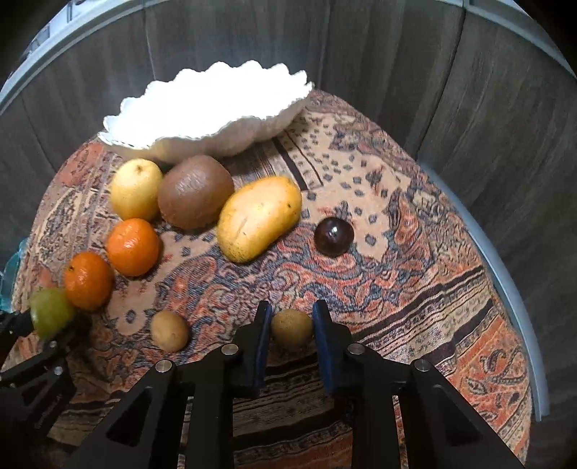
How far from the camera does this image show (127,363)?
10.7cm

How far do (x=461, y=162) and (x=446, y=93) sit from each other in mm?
113

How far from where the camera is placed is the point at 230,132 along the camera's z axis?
0.16 meters

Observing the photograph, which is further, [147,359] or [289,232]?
[289,232]

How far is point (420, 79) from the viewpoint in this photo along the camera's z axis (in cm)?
24.1

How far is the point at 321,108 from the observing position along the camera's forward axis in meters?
0.31

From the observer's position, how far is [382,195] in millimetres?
191

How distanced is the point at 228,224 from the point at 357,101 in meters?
0.46

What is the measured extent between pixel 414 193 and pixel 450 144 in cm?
16.8

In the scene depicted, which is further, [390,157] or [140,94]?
[140,94]

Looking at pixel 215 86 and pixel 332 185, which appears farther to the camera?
pixel 215 86

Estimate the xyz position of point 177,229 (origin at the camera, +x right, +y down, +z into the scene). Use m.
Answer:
(-0.098, -0.016, 0.173)

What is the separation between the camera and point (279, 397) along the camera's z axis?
11.1 cm

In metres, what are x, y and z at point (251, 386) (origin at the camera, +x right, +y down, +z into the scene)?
(-0.013, 0.045, 0.061)

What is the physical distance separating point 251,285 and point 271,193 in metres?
0.07

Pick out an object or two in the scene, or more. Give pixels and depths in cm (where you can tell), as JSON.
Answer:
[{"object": "apple", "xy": [50, 311]}, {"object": "small tan round fruit", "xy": [291, 329], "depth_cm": 10.1}, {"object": "bowl", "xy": [216, 139], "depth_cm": 16.3}, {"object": "mango", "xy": [258, 217], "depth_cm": 14.6}, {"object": "matching tan fruit", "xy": [169, 331], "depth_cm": 11.0}]

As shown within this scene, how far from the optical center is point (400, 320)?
13.7 centimetres

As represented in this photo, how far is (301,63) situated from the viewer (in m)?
0.45
